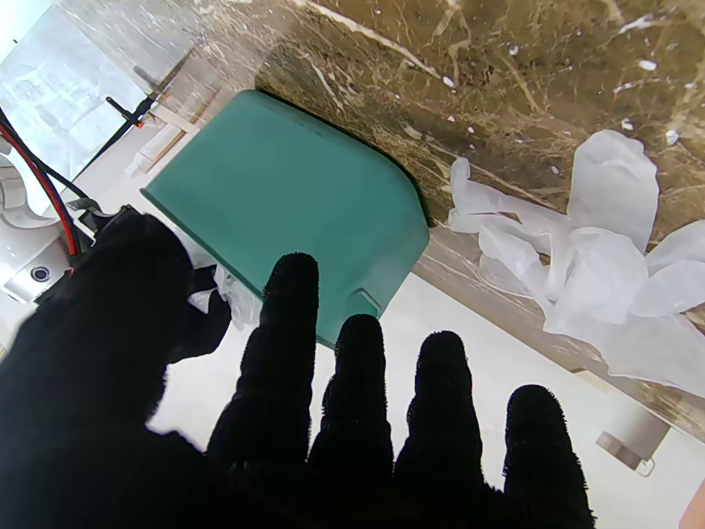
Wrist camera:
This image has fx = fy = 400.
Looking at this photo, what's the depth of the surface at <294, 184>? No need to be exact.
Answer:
32 centimetres.
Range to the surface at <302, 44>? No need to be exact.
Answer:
26 centimetres.
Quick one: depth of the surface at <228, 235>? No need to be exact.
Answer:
31 centimetres.
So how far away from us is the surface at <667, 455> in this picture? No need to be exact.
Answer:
49 centimetres.
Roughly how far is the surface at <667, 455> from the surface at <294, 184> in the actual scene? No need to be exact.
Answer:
54 centimetres.
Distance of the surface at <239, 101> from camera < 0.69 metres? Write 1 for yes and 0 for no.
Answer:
1
